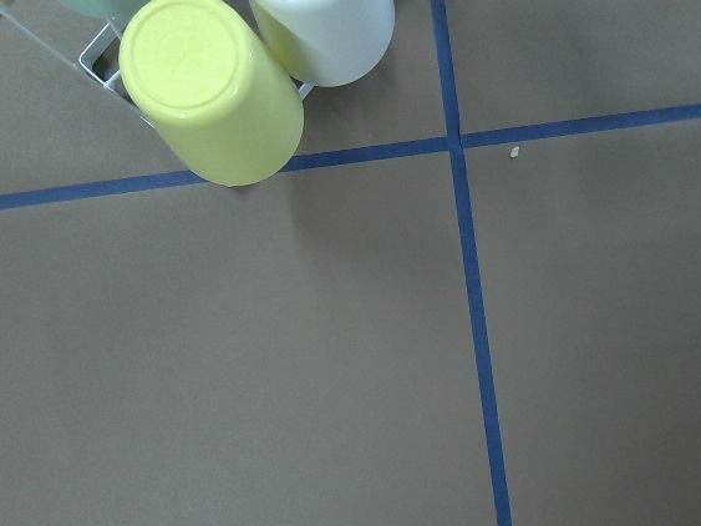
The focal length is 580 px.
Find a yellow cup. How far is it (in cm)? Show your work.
Location: (201, 75)
Edges: (157, 131), (264, 46)
Apparent size = √((264 − 157)² + (131 − 46)²) = 137 px
Actual size ≈ 5.9 cm
Distance = focal length × actual size / apparent size = 580 × 5.9 / 137 = 25.0 cm
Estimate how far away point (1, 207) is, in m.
0.394
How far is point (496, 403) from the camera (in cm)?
39.2
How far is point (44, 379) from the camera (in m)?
0.393
